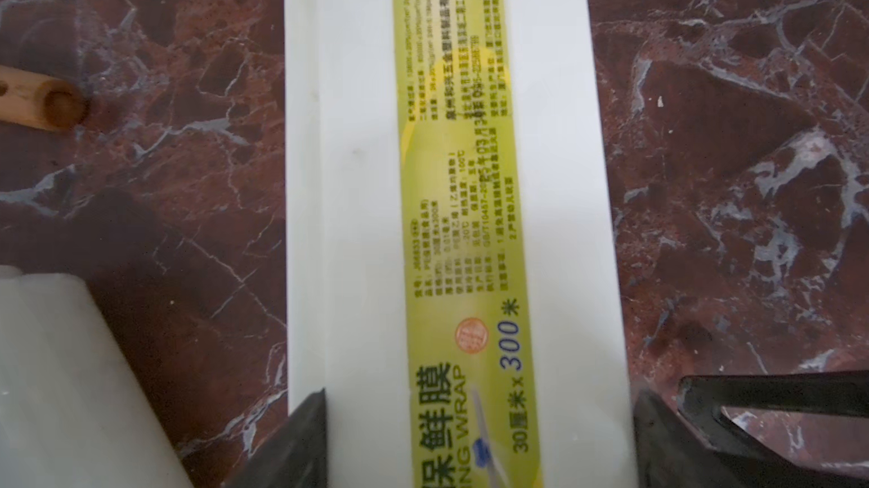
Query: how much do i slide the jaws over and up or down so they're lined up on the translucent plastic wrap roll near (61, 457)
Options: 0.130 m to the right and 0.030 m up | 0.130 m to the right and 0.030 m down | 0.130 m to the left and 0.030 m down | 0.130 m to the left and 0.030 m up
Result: 0.130 m to the left and 0.030 m down
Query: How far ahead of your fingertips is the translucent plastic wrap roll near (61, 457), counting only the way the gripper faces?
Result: 0.007 m
